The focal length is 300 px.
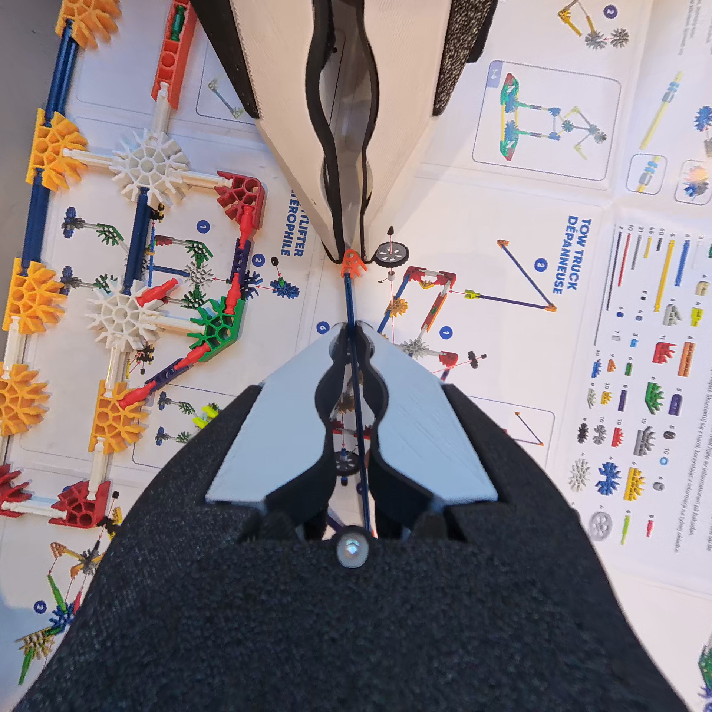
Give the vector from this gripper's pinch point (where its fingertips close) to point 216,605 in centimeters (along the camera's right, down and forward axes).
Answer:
(-2.1, 5.2, -10.8)

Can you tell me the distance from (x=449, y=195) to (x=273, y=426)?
0.475 feet

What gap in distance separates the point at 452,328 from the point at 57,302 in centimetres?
20.9

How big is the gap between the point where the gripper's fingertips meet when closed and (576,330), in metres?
0.114

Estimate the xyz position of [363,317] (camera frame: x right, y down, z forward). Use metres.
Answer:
(0.004, -0.020, 0.157)

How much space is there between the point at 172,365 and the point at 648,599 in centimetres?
27.4

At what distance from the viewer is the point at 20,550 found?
6.27 inches

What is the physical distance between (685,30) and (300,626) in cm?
28.7

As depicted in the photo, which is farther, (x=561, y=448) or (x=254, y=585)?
(x=561, y=448)

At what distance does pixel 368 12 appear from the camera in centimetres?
8.6

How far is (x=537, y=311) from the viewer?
0.510ft

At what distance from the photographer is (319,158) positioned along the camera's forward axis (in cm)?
11.3

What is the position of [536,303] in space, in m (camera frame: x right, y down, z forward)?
(0.094, -0.027, 0.155)

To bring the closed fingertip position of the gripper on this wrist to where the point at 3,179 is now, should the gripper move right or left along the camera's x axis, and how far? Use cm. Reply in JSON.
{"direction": "left", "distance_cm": 18.5}

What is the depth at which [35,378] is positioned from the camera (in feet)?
0.520

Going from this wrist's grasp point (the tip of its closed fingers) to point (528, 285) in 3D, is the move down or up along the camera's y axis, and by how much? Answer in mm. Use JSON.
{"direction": "up", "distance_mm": 22}

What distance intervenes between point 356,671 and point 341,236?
0.455 feet

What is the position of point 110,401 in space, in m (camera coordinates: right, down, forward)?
(-0.126, 0.023, 0.153)

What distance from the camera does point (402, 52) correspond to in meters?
0.091

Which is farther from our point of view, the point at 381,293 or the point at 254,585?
the point at 381,293

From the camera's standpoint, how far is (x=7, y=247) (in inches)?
6.20

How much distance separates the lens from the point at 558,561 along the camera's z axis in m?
0.054

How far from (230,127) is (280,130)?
0.235 ft

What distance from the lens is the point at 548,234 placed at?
0.506 feet
